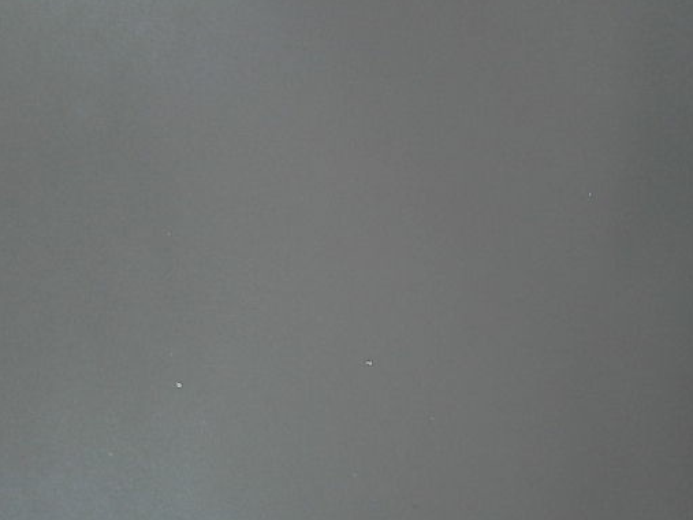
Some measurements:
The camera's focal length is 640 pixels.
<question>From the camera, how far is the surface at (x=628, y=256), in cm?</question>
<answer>About 33.5 cm.</answer>
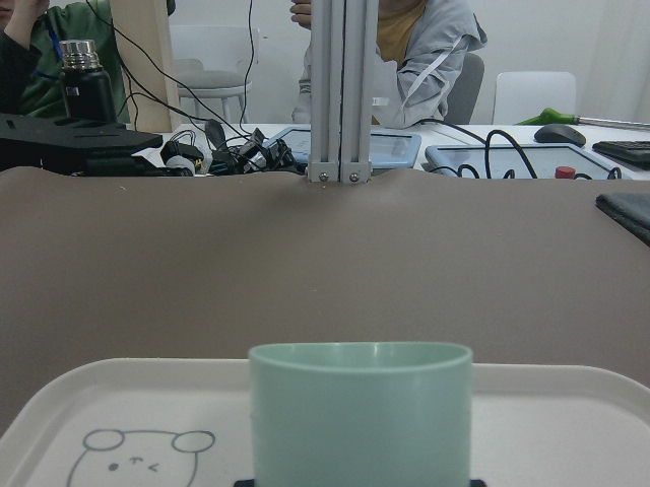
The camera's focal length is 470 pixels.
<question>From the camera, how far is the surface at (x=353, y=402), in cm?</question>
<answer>About 14.0 cm.</answer>
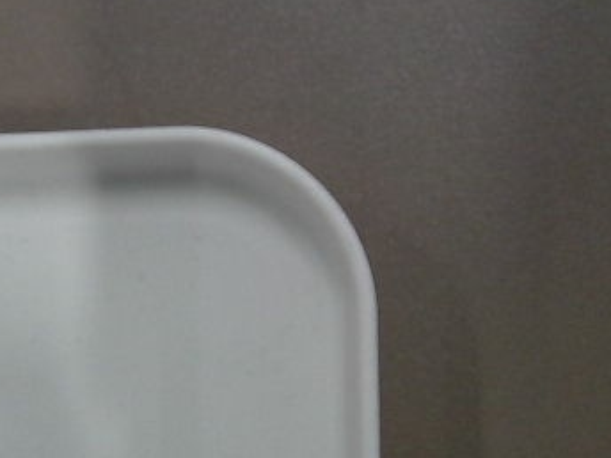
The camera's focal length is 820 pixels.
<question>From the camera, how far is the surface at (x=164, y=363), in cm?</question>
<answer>About 15.4 cm.</answer>
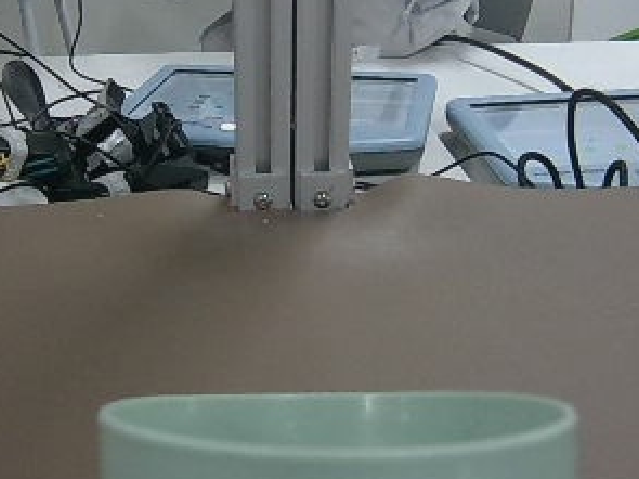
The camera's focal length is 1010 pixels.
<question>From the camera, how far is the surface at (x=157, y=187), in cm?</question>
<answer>About 78.3 cm.</answer>
